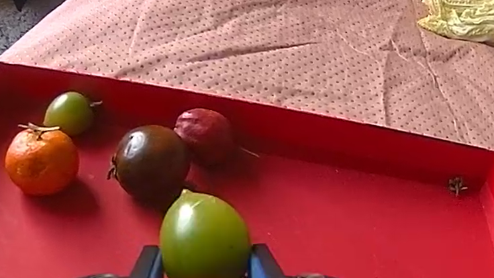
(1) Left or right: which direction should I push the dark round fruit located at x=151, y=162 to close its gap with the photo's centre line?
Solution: right
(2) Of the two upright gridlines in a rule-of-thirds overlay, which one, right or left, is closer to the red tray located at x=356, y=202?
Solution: right
